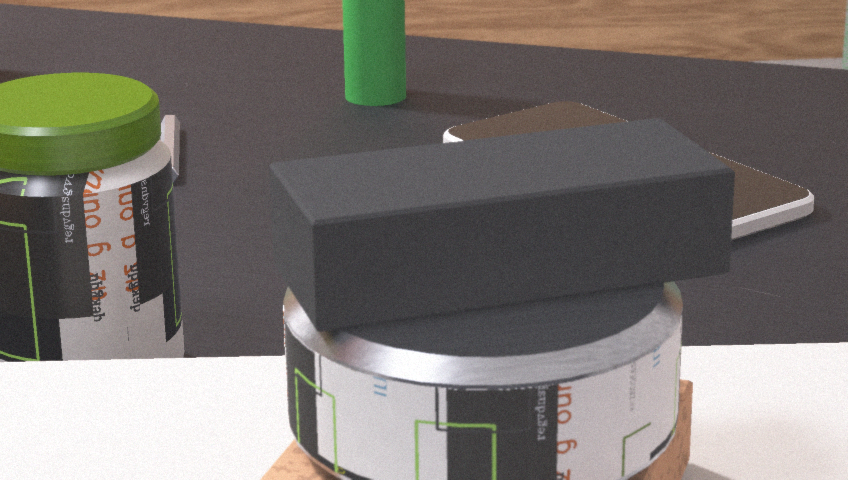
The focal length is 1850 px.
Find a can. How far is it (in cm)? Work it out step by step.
Location: (491, 389)
Opposite edges: (287, 386), (679, 380)
Span in pixels = √((679 - 287)² + (386 - 380)²) = 392 px
Real span ≈ 8.2 cm
Distance = focal length × real span / span in pixels = 1850 × 8.2 / 392 = 38.7 cm
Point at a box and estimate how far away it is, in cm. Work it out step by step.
Location: (498, 221)
Opposite edges: (273, 250), (733, 196)
Span in pixels = √((733 - 273)² + (250 - 196)²) = 463 px
Real span ≈ 9.8 cm
Distance = focal length × real span / span in pixels = 1850 × 9.8 / 463 = 39.2 cm
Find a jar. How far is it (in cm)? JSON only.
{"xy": [86, 222], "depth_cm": 55.1}
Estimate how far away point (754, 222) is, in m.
0.708
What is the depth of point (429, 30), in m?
3.284
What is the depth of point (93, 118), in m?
0.550
